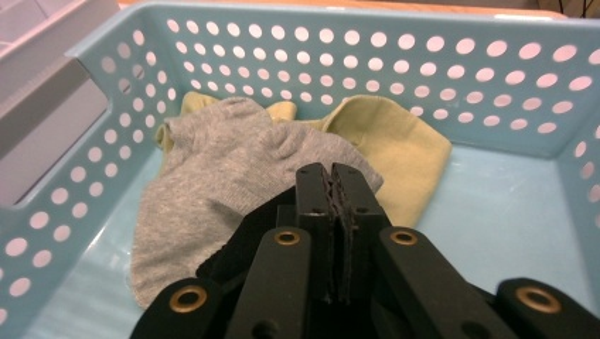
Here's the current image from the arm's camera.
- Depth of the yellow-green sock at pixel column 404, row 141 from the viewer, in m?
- 0.194m.
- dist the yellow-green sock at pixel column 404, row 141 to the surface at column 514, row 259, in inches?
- 3.4in.
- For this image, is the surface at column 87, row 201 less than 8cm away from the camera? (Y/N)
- N.
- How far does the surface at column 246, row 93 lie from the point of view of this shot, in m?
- 0.230m.
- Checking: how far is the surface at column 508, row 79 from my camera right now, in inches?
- 6.5in.
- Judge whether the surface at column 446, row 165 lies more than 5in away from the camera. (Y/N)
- Y.
